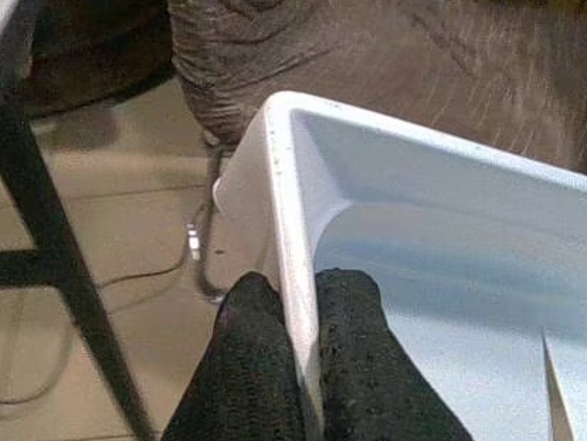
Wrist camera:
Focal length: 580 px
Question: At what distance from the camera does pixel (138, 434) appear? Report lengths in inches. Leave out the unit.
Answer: 26.0

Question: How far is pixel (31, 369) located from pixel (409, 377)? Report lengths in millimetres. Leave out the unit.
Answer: 935

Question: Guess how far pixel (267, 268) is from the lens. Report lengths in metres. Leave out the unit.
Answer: 0.091

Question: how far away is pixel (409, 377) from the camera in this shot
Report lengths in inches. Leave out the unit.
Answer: 2.6

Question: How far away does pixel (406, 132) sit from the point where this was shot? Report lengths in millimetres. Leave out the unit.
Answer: 115

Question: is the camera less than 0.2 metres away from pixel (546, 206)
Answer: yes

